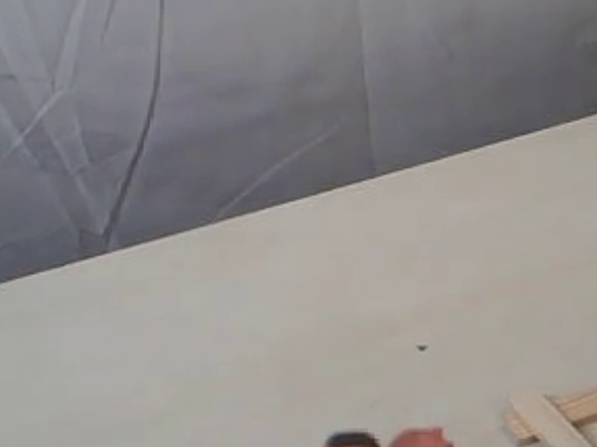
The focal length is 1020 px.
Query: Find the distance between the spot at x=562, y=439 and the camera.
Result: 54.3 centimetres.
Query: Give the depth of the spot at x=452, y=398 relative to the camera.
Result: 59.2 centimetres.
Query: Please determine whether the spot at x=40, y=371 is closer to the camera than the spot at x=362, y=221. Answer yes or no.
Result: Yes.
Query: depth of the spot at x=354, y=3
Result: 85.0 centimetres.
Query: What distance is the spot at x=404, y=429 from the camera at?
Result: 57.6 centimetres.
